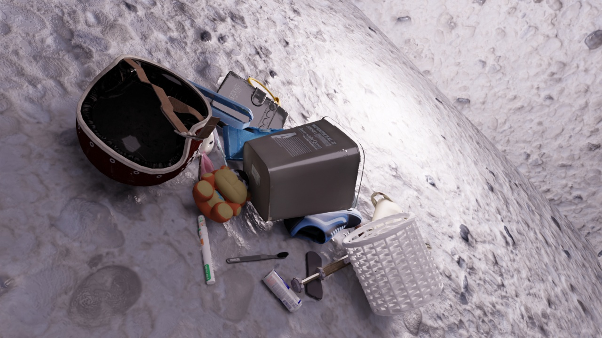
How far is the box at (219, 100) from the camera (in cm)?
106.6
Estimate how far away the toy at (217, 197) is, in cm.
92.9
